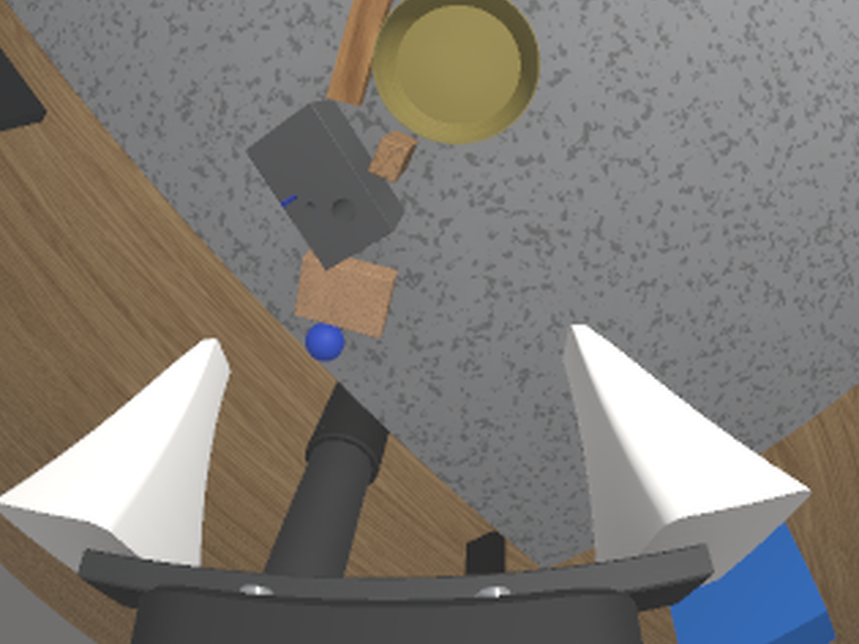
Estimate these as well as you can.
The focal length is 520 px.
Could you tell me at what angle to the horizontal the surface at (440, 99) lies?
approximately 0°
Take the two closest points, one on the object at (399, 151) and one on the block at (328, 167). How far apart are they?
approximately 0.9cm
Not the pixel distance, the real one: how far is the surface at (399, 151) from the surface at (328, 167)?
approximately 5.8cm
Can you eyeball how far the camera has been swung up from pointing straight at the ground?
approximately 27°
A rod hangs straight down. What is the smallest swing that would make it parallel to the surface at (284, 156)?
approximately 90°
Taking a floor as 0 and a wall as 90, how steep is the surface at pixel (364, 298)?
approximately 0°
